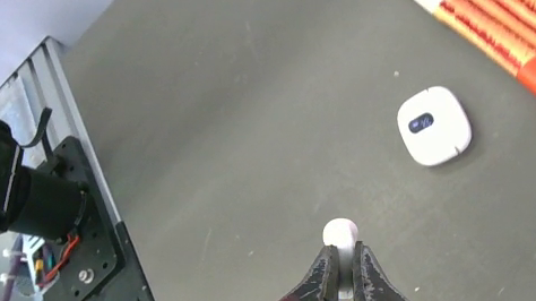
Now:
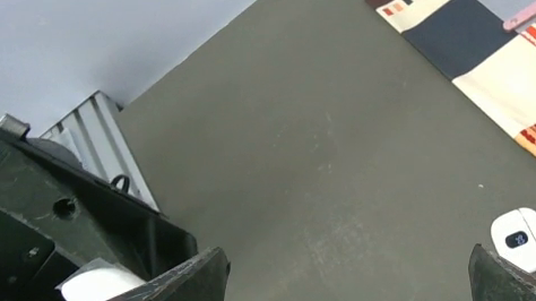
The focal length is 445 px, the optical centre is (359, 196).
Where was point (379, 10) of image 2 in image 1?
out of view
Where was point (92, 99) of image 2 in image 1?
[43, 45]
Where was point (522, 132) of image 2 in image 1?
[441, 4]
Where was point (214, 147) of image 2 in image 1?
[142, 75]
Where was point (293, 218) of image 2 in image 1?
[208, 136]
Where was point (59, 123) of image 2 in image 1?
[15, 73]
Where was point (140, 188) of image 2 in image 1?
[77, 126]
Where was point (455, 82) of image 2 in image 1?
out of view
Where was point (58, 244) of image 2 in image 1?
out of view
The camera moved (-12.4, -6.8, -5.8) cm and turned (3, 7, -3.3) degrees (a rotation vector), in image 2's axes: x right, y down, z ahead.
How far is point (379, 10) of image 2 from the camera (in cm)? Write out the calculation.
Match in image 1: out of view, so can't triangulate
Depth by eye ≈ 52.7 cm
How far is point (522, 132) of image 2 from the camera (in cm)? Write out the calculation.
Match in image 1: (441, 4)
Lens distortion: small
With the camera's turn undone = (441, 4) rotated by (-3, -7, 3.3) degrees = (394, 37)
Parallax in x = 394 - 522 = -128 px
Pixels from centre = 394 - 359 = 35 px
Depth = (focal length · move right - pixels from centre · move ahead) / parallax = (445 · (-12.4) - 35 · (-5.8)) / (-128) = (-5518 - (-203)) / (-128) = -5315 / (-128) = 41.5 cm
